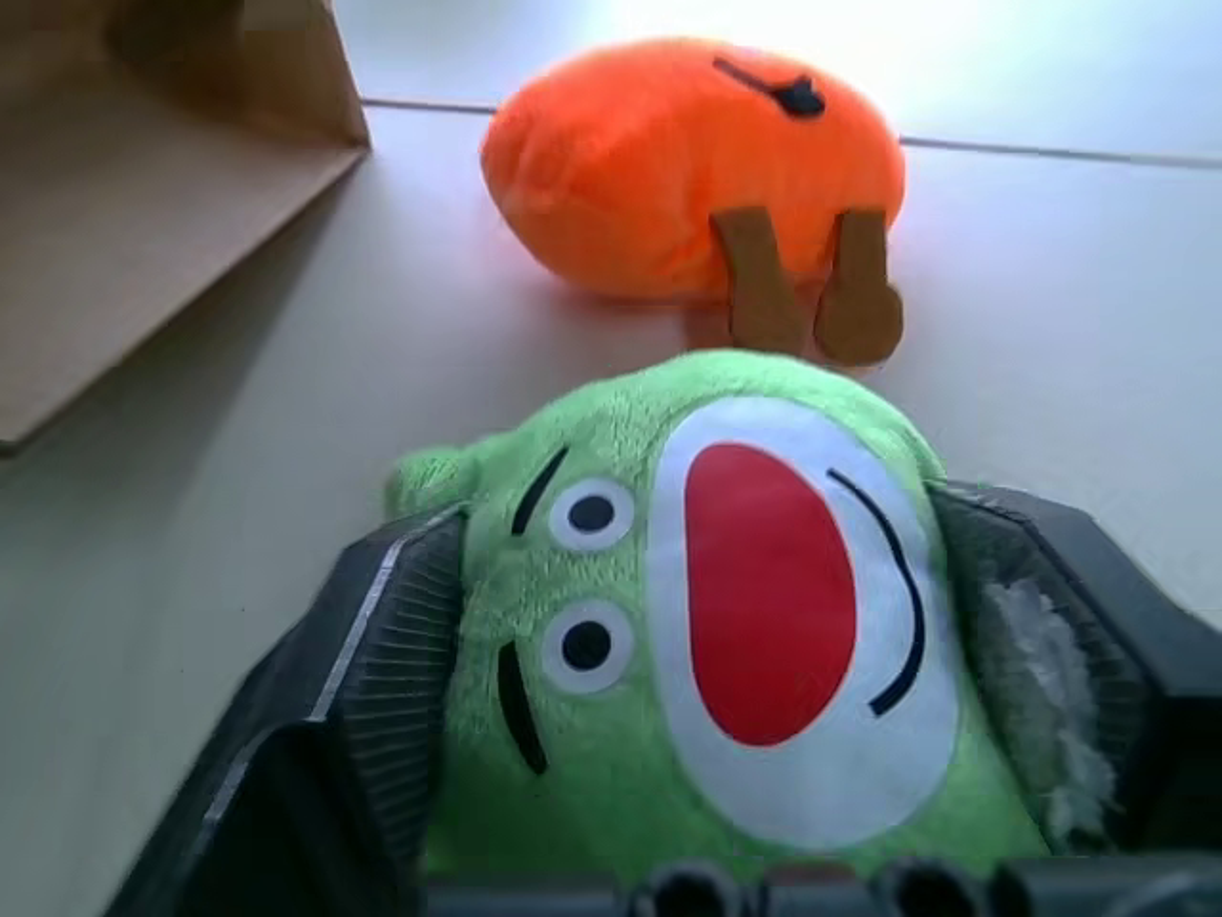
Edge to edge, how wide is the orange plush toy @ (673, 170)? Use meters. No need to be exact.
0.05

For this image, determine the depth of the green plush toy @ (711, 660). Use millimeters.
77

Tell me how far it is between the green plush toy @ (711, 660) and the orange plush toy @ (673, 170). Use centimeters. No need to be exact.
11

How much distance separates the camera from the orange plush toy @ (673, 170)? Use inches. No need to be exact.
6

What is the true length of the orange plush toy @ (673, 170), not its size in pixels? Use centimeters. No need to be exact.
9

